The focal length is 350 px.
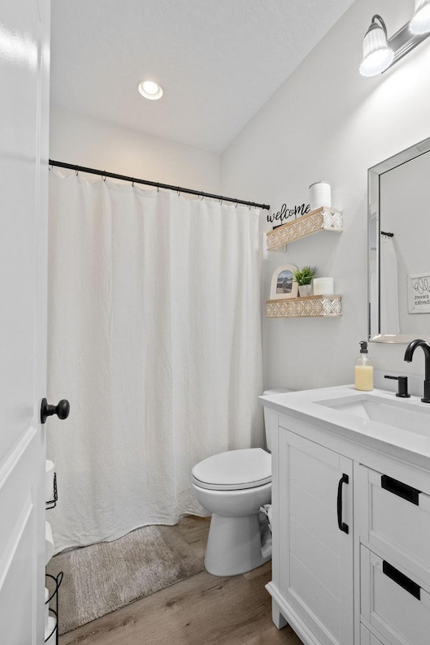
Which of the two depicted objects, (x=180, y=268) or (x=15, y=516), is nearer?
(x=15, y=516)

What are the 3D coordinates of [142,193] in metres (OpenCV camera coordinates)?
(-0.41, -0.75, 2.03)

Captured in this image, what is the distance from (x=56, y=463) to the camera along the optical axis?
5.95 feet

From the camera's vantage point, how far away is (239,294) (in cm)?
224

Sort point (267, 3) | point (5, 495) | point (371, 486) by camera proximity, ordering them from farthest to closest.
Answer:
point (267, 3) → point (371, 486) → point (5, 495)

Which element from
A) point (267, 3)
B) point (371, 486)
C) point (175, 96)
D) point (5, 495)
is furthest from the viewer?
point (175, 96)

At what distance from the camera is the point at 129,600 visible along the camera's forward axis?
1.45 metres

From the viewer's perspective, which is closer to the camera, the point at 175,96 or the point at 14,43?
the point at 14,43

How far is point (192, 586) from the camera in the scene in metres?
1.52

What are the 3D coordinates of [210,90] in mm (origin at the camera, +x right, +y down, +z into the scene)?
(-20, -1456, 2186)

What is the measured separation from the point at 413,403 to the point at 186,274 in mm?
1408

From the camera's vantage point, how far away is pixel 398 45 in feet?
4.32

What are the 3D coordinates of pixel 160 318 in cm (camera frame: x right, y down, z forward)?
(-32, -2, 205)

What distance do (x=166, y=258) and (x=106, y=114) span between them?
1.18m

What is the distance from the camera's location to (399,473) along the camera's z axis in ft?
2.57

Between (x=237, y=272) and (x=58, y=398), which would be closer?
(x=58, y=398)

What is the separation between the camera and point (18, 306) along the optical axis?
2.17 ft

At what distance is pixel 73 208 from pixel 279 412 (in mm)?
1497

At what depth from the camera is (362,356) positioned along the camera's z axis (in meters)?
1.44

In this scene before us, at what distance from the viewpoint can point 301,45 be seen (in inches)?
71.9

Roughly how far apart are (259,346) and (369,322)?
886mm

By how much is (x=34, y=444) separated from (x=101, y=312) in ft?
3.92

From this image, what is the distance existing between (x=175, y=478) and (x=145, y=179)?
6.97 feet
